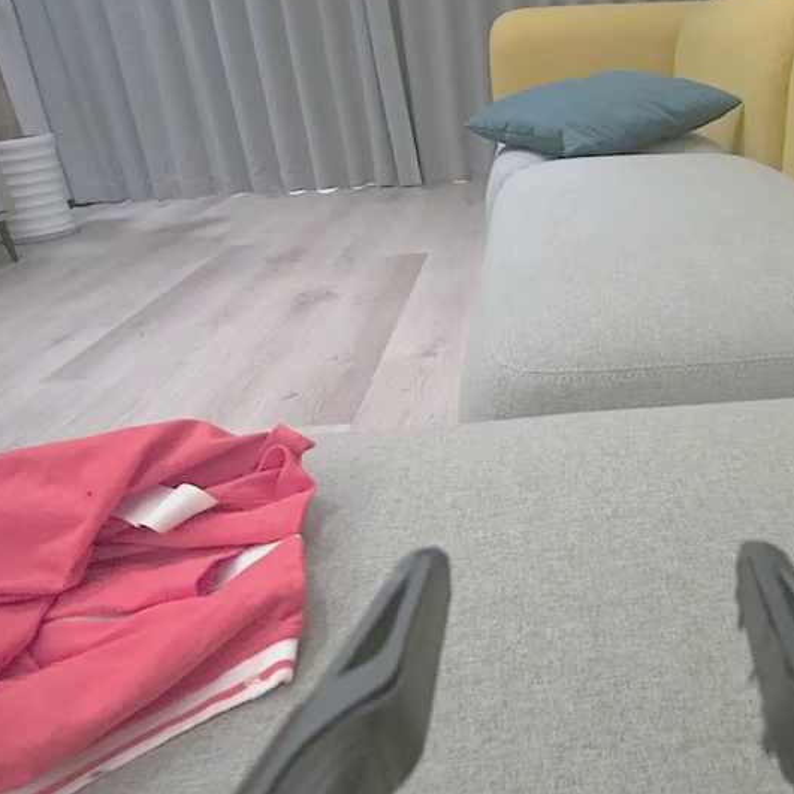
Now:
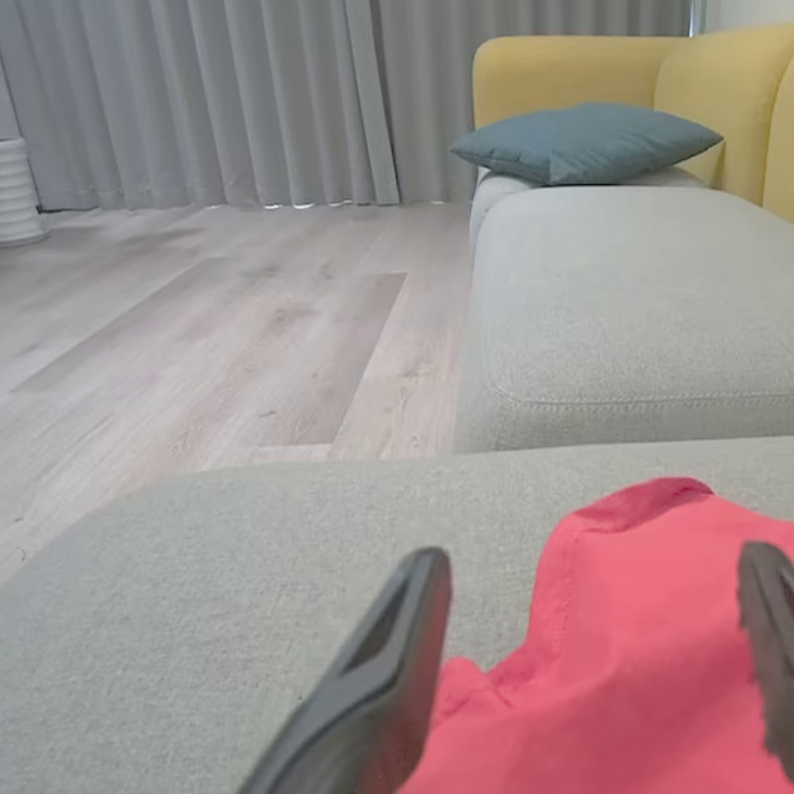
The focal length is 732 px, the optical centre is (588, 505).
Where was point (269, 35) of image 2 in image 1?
[288, 19]
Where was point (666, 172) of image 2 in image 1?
[684, 139]
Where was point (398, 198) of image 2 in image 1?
[420, 178]
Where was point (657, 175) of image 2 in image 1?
[674, 142]
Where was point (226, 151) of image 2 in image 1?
[250, 138]
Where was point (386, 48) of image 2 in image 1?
[404, 27]
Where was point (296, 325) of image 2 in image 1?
[318, 308]
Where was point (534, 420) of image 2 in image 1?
[533, 391]
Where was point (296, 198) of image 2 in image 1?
[320, 182]
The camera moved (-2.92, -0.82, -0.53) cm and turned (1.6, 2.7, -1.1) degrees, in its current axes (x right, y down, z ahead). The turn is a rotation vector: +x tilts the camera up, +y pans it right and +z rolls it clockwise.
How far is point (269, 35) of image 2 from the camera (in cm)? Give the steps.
Same point in image 1: (288, 19)
Lens distortion: too large to triangulate
Depth by eye ≈ 313.6 cm
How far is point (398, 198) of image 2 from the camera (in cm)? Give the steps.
Same point in image 1: (420, 178)
Lens distortion: small
With the camera's turn undone = (420, 178) rotated by (-1.6, -2.7, 1.1) degrees = (392, 195)
Shift in x = 392 − 398 = -6 px, too small to triangulate
Depth by eye ≈ 352.2 cm
